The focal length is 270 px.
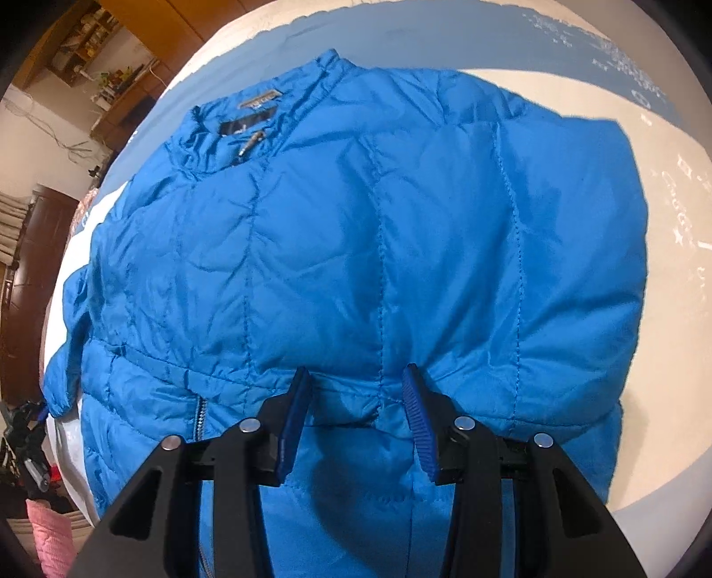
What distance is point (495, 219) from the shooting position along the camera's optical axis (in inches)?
4.22

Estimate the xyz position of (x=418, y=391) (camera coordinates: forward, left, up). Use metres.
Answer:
(0.095, -0.023, -0.034)

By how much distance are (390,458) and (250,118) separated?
26.1 centimetres

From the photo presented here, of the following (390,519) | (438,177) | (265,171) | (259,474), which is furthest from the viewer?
(265,171)

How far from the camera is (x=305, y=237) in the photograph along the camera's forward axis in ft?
0.431

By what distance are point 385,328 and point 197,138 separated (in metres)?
0.235

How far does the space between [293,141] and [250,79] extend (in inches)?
7.58

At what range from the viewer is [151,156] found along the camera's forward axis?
20.9 cm

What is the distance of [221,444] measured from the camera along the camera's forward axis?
2.56 inches

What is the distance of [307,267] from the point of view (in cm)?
12.7

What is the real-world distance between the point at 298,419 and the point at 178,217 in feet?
0.545

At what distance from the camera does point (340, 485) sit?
102 millimetres

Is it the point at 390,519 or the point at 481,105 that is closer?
the point at 390,519

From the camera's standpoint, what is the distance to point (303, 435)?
0.118 metres

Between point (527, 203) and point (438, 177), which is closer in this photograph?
point (527, 203)

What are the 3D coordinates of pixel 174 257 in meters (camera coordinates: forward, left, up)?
(0.155, 0.123, 0.030)

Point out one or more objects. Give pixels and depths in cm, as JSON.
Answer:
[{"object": "blue jacket", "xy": [356, 231], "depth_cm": 12.5}]

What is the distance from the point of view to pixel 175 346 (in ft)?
0.470
